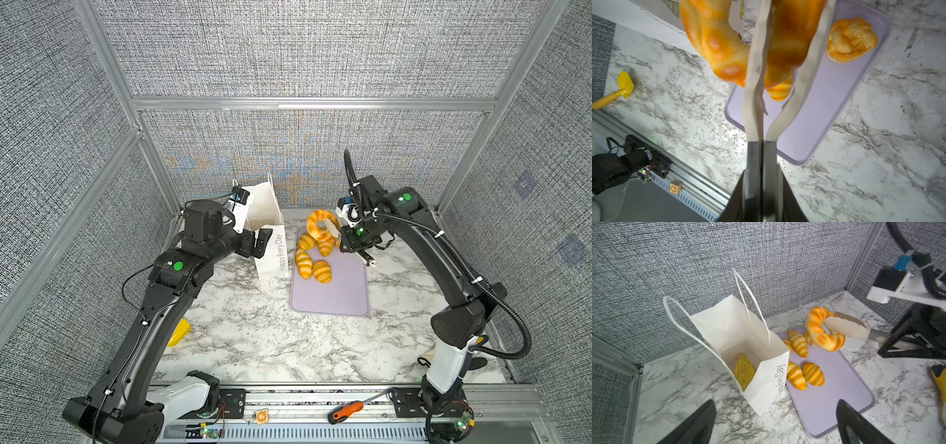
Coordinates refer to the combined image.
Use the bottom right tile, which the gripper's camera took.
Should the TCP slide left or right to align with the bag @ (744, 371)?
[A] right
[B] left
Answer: B
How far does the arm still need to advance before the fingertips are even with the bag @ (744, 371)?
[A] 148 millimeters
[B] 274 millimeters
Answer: B
